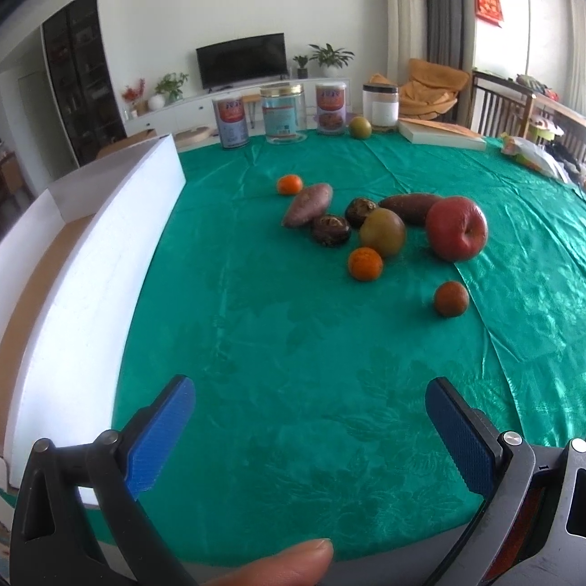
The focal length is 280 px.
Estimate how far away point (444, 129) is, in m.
0.498
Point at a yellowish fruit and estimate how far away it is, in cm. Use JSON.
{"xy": [383, 235], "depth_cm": 25.0}
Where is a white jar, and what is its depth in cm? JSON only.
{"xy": [381, 100], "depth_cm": 48.2}
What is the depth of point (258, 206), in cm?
35.2
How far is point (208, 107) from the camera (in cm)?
213.5
